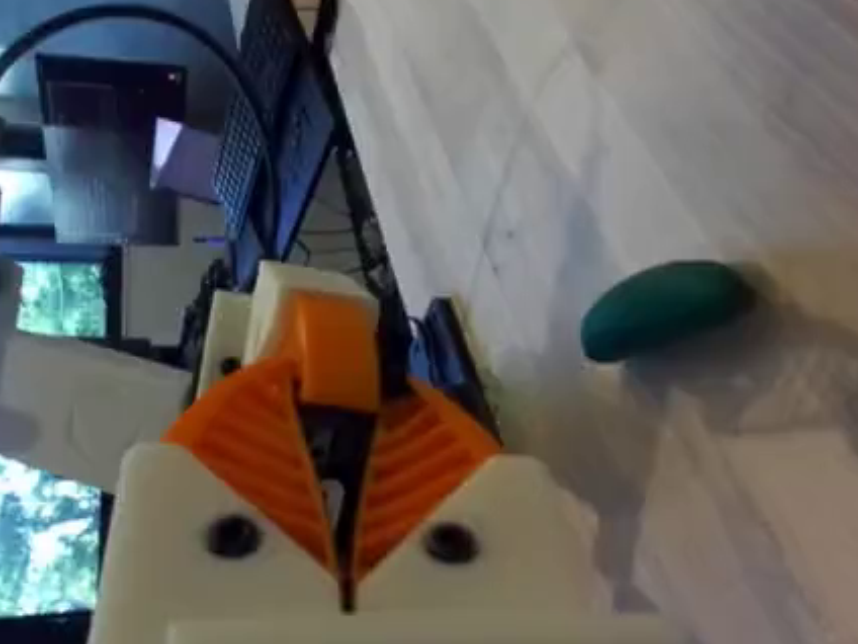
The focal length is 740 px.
Exceeds 0.7 inches in width: the vegetable?
A: No
B: Yes
B
